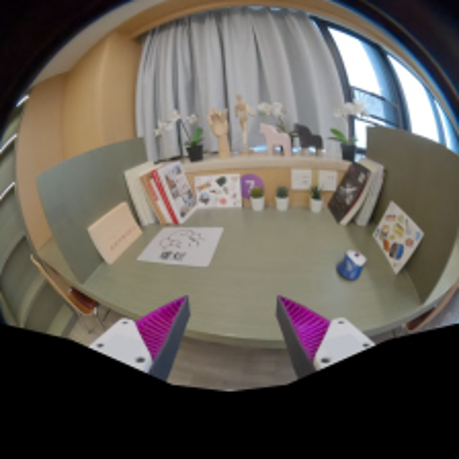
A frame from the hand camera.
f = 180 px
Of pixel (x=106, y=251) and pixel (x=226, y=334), pixel (x=226, y=334) is lower.
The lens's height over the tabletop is 0.33 m.
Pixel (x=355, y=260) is 0.04 m above the tabletop.
